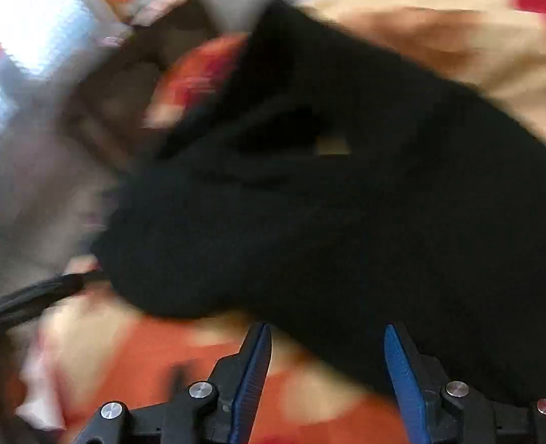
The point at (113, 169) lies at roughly 204 centimetres from the camera.
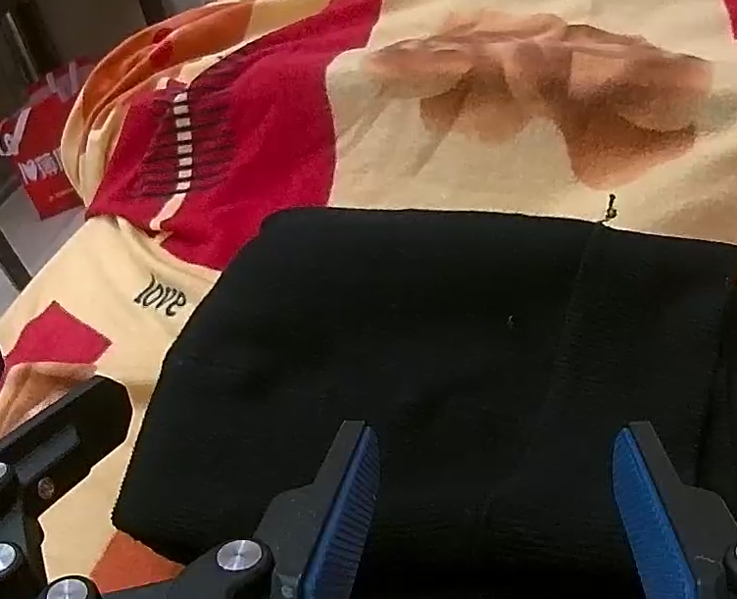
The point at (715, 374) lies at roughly 17 centimetres from the camera.
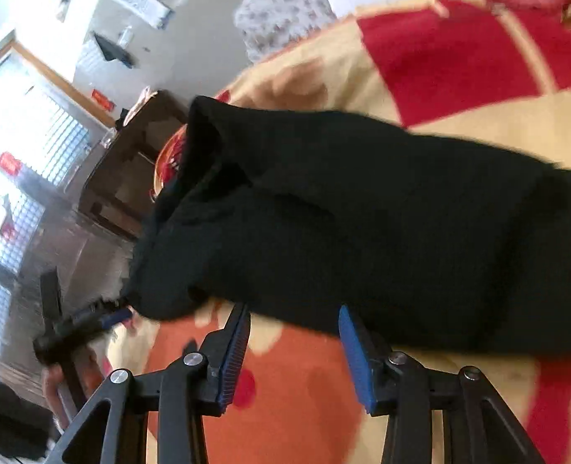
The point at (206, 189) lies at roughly 26 centimetres from the camera.
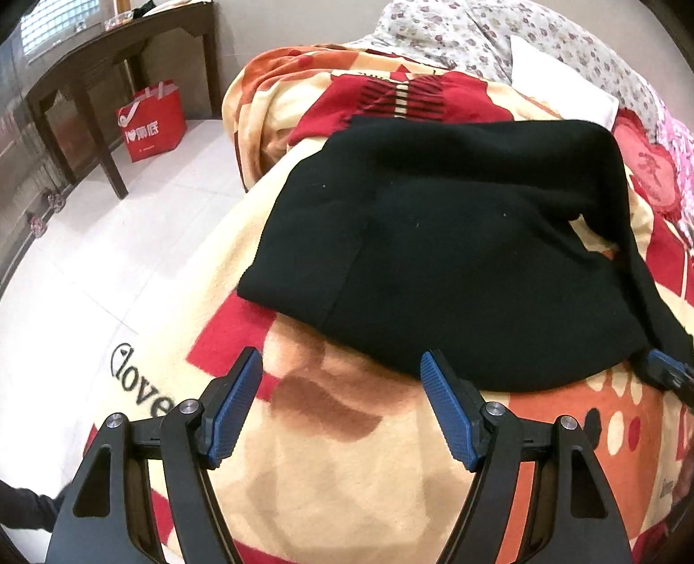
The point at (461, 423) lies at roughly 7 centimetres from the camera.
